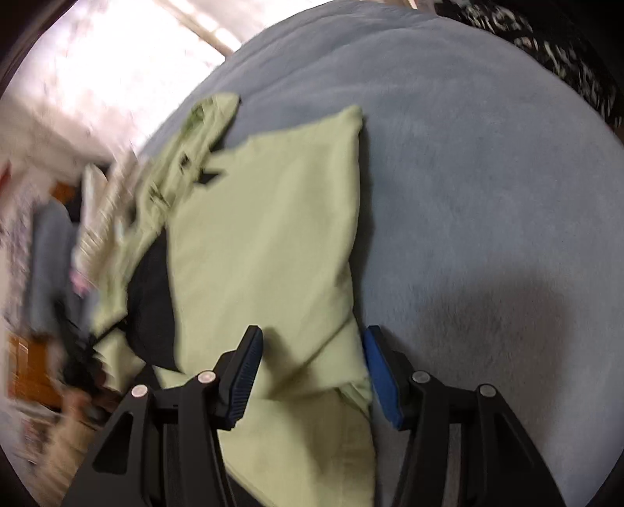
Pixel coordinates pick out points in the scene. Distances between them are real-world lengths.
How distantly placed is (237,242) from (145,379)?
0.215 meters

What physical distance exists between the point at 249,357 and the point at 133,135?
1550 mm

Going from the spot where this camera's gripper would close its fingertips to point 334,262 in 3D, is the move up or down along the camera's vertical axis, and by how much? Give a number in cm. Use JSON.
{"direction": "up", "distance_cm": 4.0}

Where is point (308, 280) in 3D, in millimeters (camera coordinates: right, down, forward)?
(-2, 6, 129)

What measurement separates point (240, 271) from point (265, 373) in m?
0.075

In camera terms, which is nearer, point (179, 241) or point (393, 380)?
point (393, 380)

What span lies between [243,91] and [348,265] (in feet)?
1.381

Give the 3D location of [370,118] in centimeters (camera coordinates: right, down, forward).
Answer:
(4.5, -11.8, 15.7)

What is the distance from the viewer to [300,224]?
143 mm

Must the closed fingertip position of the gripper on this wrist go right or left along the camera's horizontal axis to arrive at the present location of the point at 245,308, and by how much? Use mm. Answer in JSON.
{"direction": "left", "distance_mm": 45}

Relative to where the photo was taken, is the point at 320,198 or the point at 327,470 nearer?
the point at 327,470

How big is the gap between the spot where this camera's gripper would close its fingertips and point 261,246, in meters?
0.070

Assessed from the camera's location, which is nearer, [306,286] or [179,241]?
[306,286]

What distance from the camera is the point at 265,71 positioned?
1.081ft

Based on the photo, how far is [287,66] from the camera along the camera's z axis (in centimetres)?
29.3

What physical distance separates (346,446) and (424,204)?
0.437 ft

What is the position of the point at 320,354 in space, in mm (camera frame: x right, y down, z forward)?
(4, 43, 115)

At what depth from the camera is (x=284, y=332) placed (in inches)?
4.95

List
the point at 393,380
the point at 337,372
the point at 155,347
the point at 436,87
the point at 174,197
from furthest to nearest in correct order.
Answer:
the point at 174,197
the point at 155,347
the point at 436,87
the point at 337,372
the point at 393,380

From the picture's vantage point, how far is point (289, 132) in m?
0.204

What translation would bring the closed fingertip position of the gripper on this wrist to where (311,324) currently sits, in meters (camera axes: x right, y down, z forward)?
(-0.002, -0.008, -0.010)

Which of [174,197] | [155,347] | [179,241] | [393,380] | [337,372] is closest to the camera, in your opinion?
[393,380]

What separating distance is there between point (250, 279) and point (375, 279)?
0.264 feet

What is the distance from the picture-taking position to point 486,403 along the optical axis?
0.181ft

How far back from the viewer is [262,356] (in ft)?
0.419

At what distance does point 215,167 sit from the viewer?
26.0 centimetres

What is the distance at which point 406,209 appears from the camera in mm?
122
